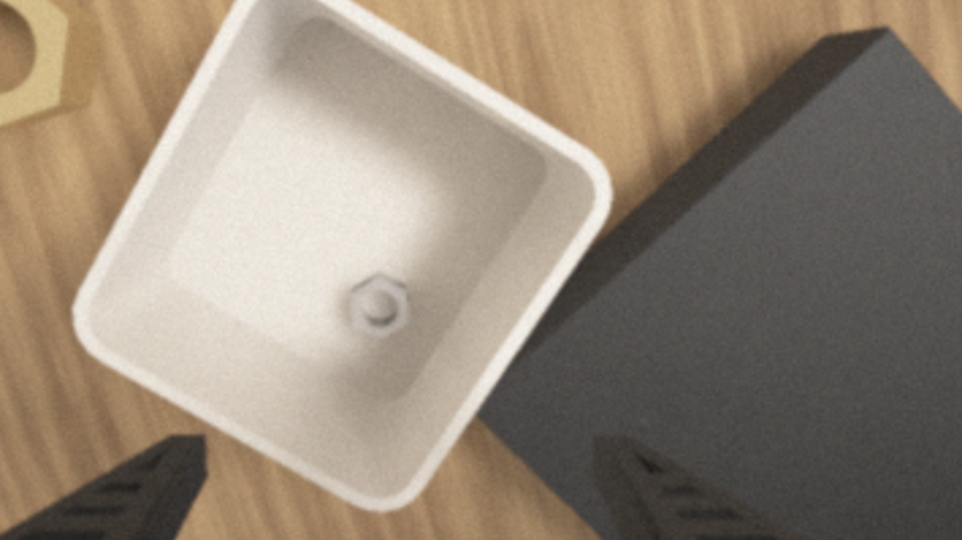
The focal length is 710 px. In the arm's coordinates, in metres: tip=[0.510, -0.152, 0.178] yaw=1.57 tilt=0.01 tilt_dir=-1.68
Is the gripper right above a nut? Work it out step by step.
Nut: pixel (367, 318)
Spot straight below the gripper: (403, 307)
Gap right in the image ~ -0.010 m
Gap up in the image ~ -0.005 m
Image right, in the arm's axes = (cos(yaw), sin(yaw)) = (cos(1.57), sin(1.57)) = (0.001, 1.000)
Image up, in the arm's axes = (-sin(yaw), cos(yaw)) = (-1.000, 0.001)
Move = gap right * image right + gap up * image up = -0.010 * (0.001, 1.000) + (-0.005) * (-1.000, 0.001) = (0.005, -0.010) m
Target = tip + move = (0.510, -0.152) + (0.005, -0.010) = (0.515, -0.162) m
Distance to move = sqrt(0.005**2 + (-0.010)**2) = 0.011 m
Lined up (within 0.02 m)? 0.011 < 0.02, so yes
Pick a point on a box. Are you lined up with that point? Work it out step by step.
Box: pixel (868, 351)
Spot straight below the gripper: (403, 307)
Gap right in the image ~ 0.120 m
Gap up in the image ~ -0.006 m
Image right, in the arm's axes = (cos(yaw), sin(yaw)) = (cos(1.57), sin(1.57)) = (0.001, 1.000)
Image up, in the arm's axes = (-sin(yaw), cos(yaw)) = (-1.000, 0.001)
Move = gap right * image right + gap up * image up = 0.120 * (0.001, 1.000) + (-0.006) * (-1.000, 0.001) = (0.006, 0.120) m
Target = tip + move = (0.510, -0.152) + (0.006, 0.120) = (0.516, -0.032) m
Distance to move = sqrt(0.006**2 + 0.120**2) = 0.120 m
Lined up (within 0.02 m)? 0.120 >= 0.02, so no
